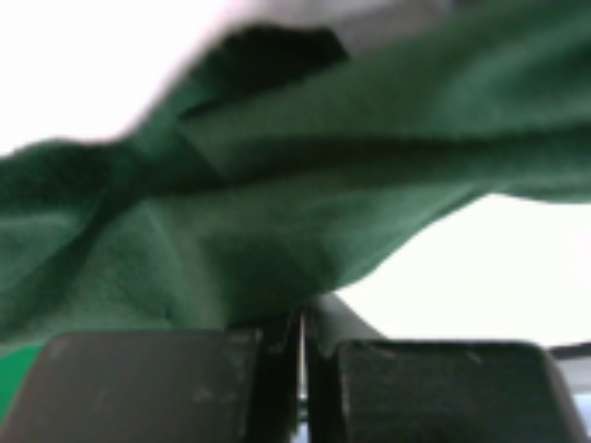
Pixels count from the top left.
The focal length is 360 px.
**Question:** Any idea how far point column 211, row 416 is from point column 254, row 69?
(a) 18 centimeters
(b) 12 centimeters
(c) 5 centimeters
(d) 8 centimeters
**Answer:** (d) 8 centimeters

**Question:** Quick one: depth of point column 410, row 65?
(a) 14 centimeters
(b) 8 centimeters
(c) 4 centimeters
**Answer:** (b) 8 centimeters

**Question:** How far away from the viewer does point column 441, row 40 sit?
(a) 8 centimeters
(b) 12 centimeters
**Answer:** (a) 8 centimeters

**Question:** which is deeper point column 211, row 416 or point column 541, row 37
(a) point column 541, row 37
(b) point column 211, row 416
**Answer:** (a) point column 541, row 37

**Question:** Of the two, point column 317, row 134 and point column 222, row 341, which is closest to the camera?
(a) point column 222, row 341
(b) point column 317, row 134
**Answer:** (a) point column 222, row 341

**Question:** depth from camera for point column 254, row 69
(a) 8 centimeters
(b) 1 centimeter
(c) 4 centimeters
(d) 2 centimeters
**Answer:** (a) 8 centimeters

